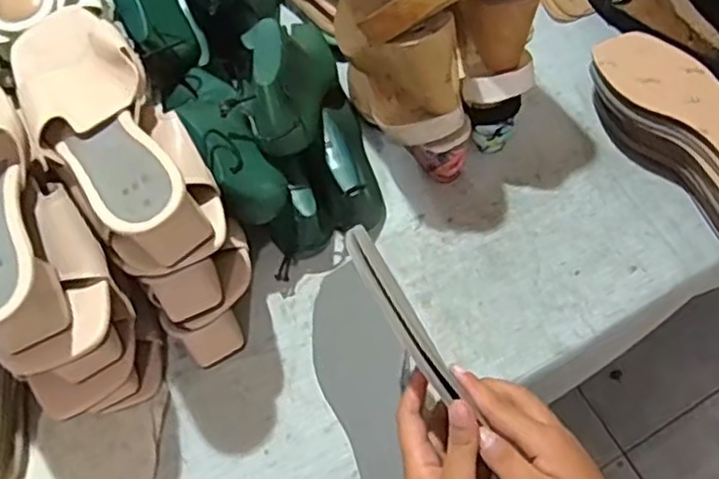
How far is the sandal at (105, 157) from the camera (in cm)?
51.9
